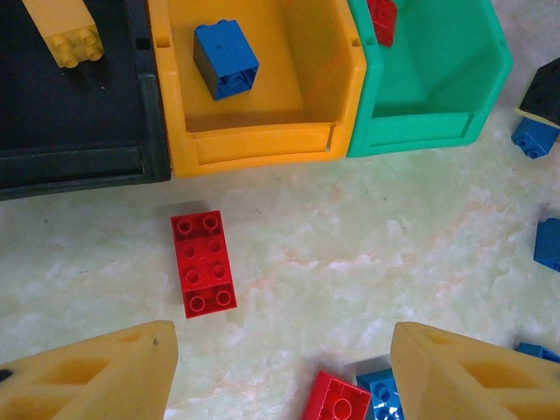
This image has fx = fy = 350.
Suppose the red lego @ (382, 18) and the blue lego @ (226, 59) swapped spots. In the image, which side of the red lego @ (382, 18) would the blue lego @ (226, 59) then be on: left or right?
Right.
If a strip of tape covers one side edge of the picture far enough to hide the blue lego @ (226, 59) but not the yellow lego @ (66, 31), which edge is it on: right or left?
Right.
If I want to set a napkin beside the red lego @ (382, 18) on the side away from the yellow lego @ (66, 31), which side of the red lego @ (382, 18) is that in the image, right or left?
Right.
